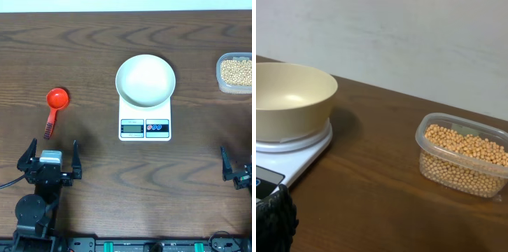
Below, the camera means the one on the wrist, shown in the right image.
sideways move needed to align with the empty cream bowl at pixel (271,98) in inches? Roughly is fine.
left: 9 inches
Where along the depth axis is the empty cream bowl at pixel (271,98), counting from the camera in inches? Roughly is fine.
15 inches
